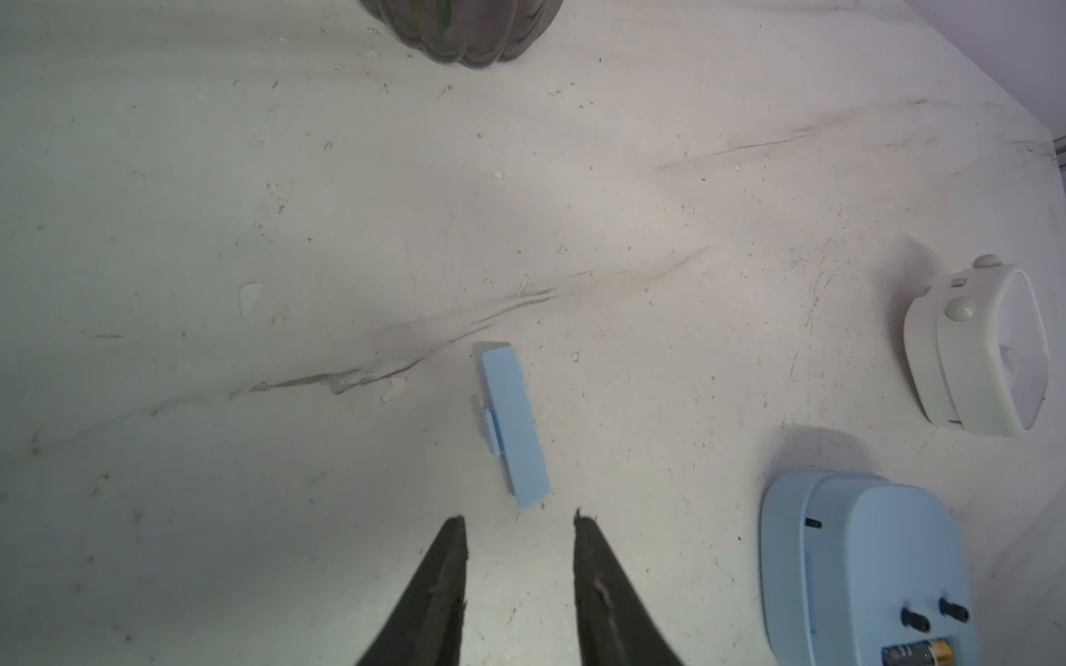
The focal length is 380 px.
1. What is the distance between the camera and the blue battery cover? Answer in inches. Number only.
5.9
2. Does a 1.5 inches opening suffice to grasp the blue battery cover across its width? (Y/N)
Y
